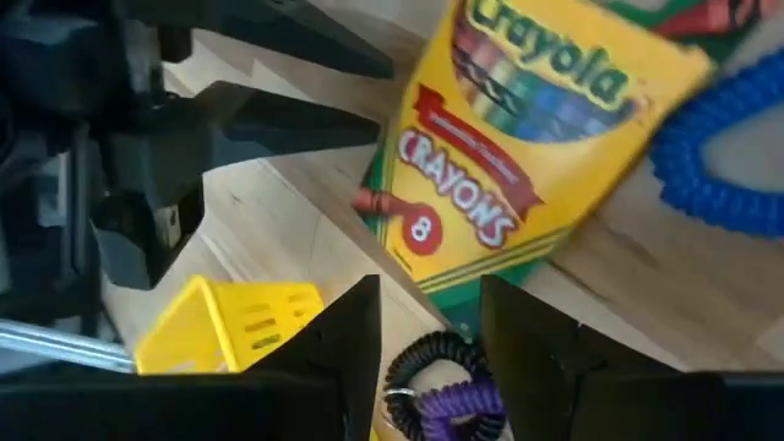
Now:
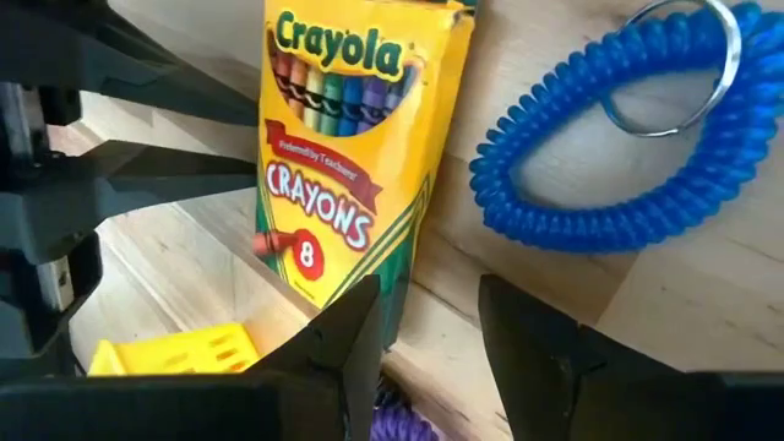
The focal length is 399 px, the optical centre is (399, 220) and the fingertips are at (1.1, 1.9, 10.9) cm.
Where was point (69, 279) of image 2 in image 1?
[177, 219]
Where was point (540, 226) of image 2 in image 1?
[735, 205]
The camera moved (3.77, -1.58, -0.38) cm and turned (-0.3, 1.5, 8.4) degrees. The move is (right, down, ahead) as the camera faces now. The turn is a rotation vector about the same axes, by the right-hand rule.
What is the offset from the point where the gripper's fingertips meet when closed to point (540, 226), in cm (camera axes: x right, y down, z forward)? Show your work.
Same point in image 1: (735, 205)
Lens distortion: small
Corrected for the turn = (735, 205) rotated by (0.3, -1.5, -8.4) degrees = (712, 156)
Disparity in x = 712 - 540 = 172 px
Pixels from centre = 712 - 399 = 313 px
Depth = (focal length * move right - pixels from centre * move ahead) / disparity = (399 * 3.77 - 313 * (-0.38)) / 172 = (1504.23 - (-118.94)) / 172 = 1623.17 / 172 = 9.4 cm
Right of the camera = (x - centre x) * depth / focal length = (540 - 399) * 9.4 / 399 = 3.3 cm
Down from the camera = (y - centre y) * depth / focal length = (226 - 220) * 9.4 / 399 = 0.1 cm
Offset = (right, down, depth) - fingertips = (3.3, 0.1, 9.4) - (1.1, 1.9, 10.9) = (2.2, -1.8, -1.5) cm
If I closed now, would that point be between the fingertips? no
